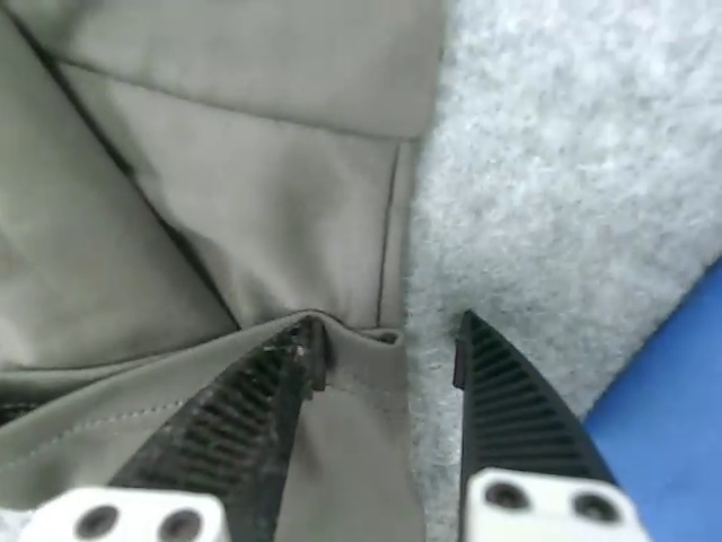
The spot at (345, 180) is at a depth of 10.7 cm.
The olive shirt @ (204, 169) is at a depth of 10.9 cm.
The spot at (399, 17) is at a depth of 9.1 cm.
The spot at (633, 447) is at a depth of 11.6 cm.
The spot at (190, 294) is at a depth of 12.0 cm.
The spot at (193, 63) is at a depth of 10.0 cm.
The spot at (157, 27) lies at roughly 9.7 cm from the camera.
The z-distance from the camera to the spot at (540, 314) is 11.9 cm.
